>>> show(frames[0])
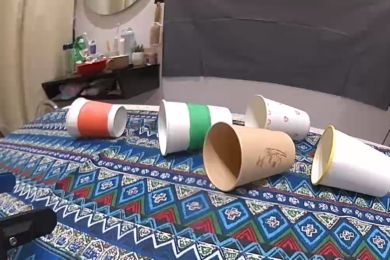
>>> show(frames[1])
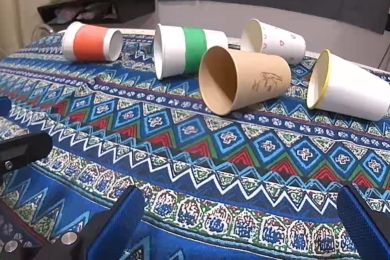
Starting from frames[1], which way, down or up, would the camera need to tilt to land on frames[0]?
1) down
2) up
2) up
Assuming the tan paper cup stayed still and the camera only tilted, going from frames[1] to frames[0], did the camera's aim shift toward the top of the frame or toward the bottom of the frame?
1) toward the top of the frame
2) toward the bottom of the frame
1) toward the top of the frame
